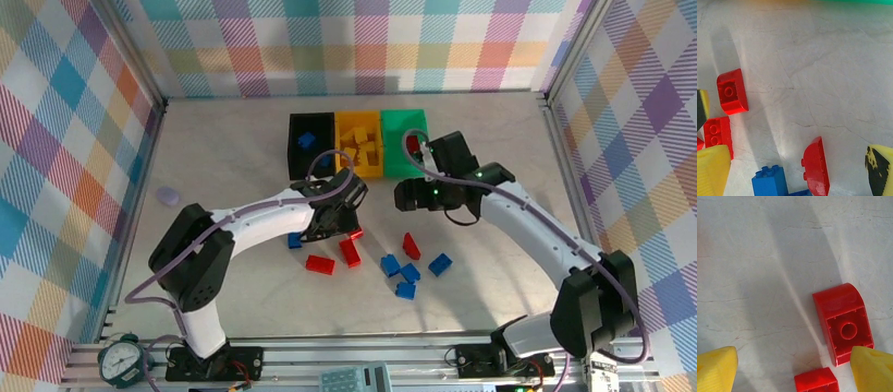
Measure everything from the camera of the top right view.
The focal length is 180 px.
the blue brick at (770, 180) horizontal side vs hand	Left
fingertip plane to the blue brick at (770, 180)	0.077 meters
